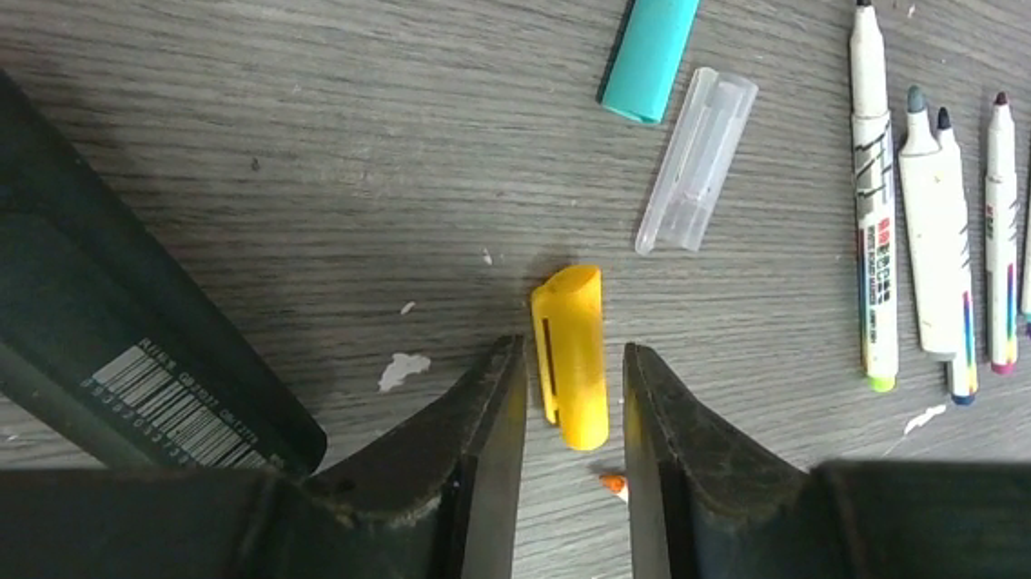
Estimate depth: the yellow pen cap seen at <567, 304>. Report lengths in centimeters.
14.4 cm

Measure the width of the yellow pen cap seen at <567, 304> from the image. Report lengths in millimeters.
14 mm

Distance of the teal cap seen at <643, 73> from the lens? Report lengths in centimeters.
14.0 cm

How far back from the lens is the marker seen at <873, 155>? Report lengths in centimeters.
19.7 cm

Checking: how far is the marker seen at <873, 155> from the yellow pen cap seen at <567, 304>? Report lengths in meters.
0.107 m

